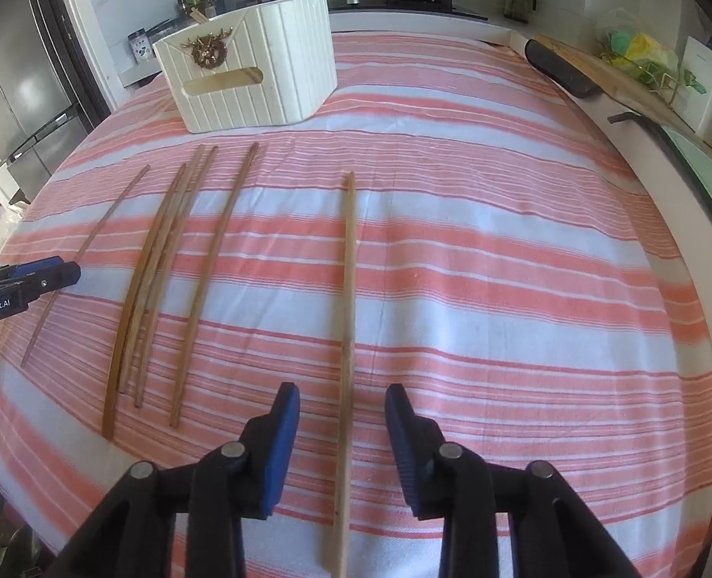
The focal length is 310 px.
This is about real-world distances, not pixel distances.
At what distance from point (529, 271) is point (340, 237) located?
114 mm

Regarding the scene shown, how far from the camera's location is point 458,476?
0.07 metres

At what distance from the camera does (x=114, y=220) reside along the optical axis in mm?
215

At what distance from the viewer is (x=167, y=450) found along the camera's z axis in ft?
0.38

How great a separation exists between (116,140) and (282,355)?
1.484 feet

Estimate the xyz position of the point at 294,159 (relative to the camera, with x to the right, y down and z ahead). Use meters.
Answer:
(-0.048, -0.103, 0.228)

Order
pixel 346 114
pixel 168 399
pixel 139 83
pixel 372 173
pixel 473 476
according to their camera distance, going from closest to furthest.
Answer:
1. pixel 473 476
2. pixel 168 399
3. pixel 372 173
4. pixel 346 114
5. pixel 139 83

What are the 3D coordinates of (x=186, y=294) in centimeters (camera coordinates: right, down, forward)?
(-10.0, 0.2, 16.5)

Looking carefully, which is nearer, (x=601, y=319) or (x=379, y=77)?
(x=601, y=319)

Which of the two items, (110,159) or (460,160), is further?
(110,159)

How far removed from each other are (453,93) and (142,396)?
1.286 feet

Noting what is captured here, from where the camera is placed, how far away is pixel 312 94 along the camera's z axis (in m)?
0.26

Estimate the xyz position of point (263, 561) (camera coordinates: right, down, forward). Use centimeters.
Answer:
(-3.7, 11.3, 8.7)

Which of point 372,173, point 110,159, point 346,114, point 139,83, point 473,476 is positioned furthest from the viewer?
point 139,83

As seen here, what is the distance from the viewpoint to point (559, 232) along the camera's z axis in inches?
6.95

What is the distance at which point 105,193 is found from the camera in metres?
0.25

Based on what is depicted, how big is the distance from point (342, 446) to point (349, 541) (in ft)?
0.14

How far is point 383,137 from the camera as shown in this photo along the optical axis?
239mm

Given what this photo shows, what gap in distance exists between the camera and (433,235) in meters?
0.18

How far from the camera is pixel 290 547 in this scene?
0.09m

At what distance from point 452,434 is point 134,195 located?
1.030ft

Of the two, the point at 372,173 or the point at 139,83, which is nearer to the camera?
the point at 372,173

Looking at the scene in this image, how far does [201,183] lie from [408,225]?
0.17m
